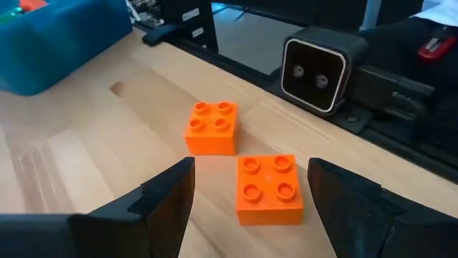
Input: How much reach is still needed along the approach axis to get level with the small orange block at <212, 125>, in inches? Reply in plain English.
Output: Roughly 1.9 inches.
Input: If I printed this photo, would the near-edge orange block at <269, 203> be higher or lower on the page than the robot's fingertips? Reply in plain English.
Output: The near-edge orange block at <269, 203> is lower in the photo.
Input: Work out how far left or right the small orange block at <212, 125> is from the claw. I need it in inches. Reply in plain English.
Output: Close to 0.9 inches to the left.
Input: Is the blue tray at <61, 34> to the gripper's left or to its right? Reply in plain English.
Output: Going by the photo, left.
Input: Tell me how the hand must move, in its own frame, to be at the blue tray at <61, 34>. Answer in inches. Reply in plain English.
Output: The TCP reaches the blue tray at <61, 34> after a tool-frame translation of 7.5 inches to the left, 2.7 inches up and 6.6 inches forward.
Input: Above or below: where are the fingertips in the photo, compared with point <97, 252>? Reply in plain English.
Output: In the photo, the fingertips are above point <97, 252>.
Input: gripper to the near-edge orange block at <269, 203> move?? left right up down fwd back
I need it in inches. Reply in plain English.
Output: Travel 0.3 inches to the right, 0.6 inches down and 0.1 inches back.
